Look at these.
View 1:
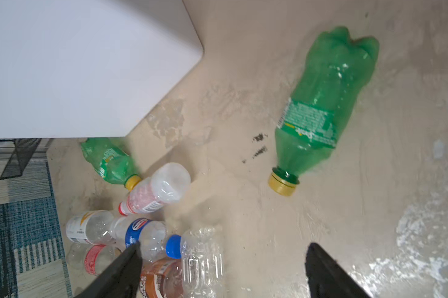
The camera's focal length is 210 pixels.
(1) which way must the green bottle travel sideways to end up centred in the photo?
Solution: left
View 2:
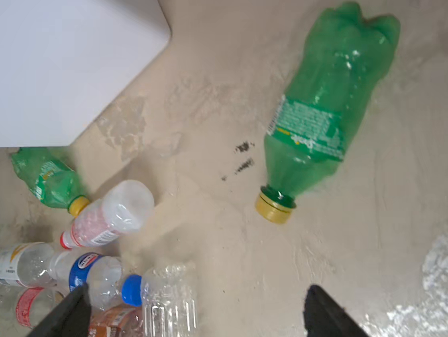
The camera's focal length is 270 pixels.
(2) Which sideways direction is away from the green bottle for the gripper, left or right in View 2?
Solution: left
